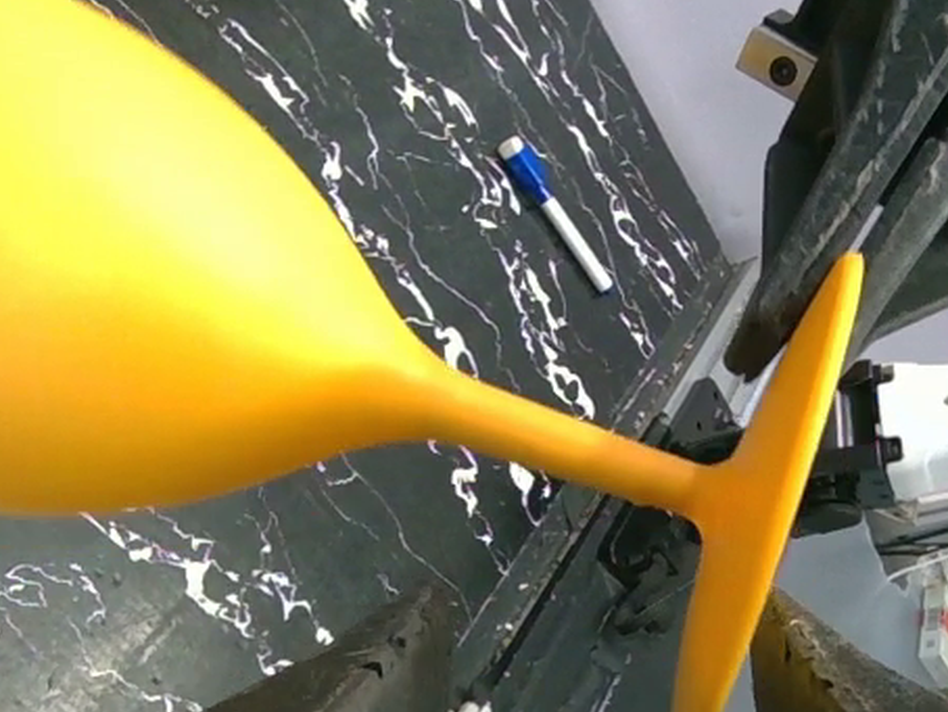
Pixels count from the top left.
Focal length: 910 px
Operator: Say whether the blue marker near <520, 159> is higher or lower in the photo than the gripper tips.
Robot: Higher.
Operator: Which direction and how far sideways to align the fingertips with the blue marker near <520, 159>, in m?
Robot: Left 0.051 metres.
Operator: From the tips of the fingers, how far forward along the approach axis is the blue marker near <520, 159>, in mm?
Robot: 399 millimetres.
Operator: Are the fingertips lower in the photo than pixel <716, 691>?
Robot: No.
